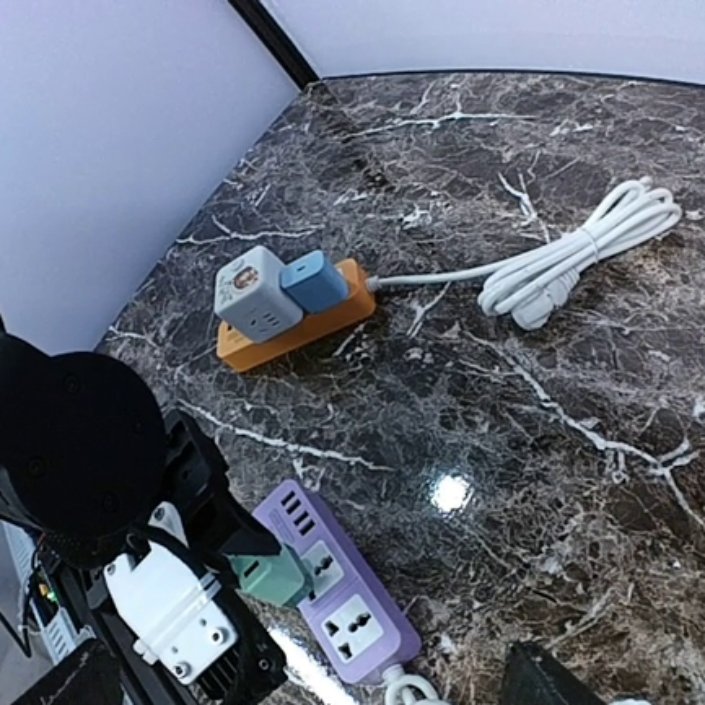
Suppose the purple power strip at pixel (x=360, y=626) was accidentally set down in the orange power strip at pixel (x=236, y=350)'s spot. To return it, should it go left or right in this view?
right
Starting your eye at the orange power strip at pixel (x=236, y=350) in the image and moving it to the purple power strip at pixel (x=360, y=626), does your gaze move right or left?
right
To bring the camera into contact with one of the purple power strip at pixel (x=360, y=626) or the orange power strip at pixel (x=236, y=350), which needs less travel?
the purple power strip
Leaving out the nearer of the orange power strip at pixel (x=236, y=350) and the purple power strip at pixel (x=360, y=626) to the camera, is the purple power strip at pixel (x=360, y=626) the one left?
no
